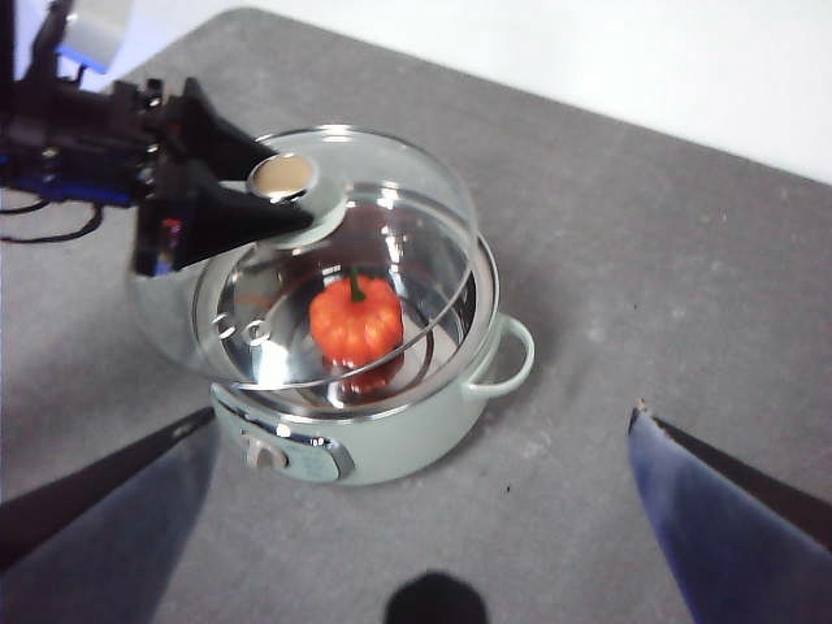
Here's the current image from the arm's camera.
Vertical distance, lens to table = 491 mm.
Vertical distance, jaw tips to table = 368 mm.
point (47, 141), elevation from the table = 292 mm.
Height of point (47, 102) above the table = 306 mm.
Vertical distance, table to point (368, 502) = 0 mm.
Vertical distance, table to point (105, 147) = 281 mm.
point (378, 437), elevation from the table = 109 mm.
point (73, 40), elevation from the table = 329 mm.
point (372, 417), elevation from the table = 133 mm.
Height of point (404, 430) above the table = 106 mm.
